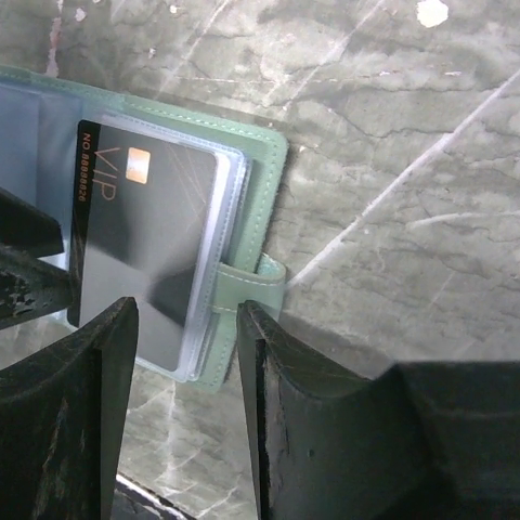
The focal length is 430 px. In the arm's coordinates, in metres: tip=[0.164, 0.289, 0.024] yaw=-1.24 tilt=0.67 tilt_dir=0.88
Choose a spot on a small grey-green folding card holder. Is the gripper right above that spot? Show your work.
Small grey-green folding card holder: pixel (265, 206)
Going straight down, the gripper lands at: (196, 303)
Offset right in the picture: about 0.020 m
Offset up in the picture: about 0.034 m
Picture right, in the arm's axes = (cos(yaw), sin(yaw)) = (cos(-1.24), sin(-1.24)) = (0.325, -0.946)
Picture up, in the arm's axes = (-sin(yaw), cos(yaw)) = (0.946, 0.325)
Move = offset right * picture right + offset up * picture up = 0.020 * (0.325, -0.946) + 0.034 * (0.946, 0.325) = (0.039, -0.008) m
Target = tip + move = (0.164, 0.289) + (0.039, -0.008) = (0.203, 0.281) m
Distance to move = sqrt(0.039^2 + (-0.008)^2) = 0.040 m
Lined up (within 0.02 m)? 0.040 >= 0.02, so no
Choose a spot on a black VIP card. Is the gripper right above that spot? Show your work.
Black VIP card: pixel (146, 238)
Going straight down, the gripper lands at: (196, 303)
Offset right in the picture: about -0.019 m
Offset up in the picture: about 0.021 m
Picture right, in the arm's axes = (cos(yaw), sin(yaw)) = (cos(-1.24), sin(-1.24)) = (0.325, -0.946)
Picture up, in the arm's axes = (-sin(yaw), cos(yaw)) = (0.946, 0.325)
Move = offset right * picture right + offset up * picture up = -0.019 * (0.325, -0.946) + 0.021 * (0.946, 0.325) = (0.014, 0.025) m
Target = tip + move = (0.164, 0.289) + (0.014, 0.025) = (0.178, 0.314) m
Distance to move = sqrt(0.014^2 + 0.025^2) = 0.029 m
Lined up (within 0.02 m)? 0.029 >= 0.02, so no
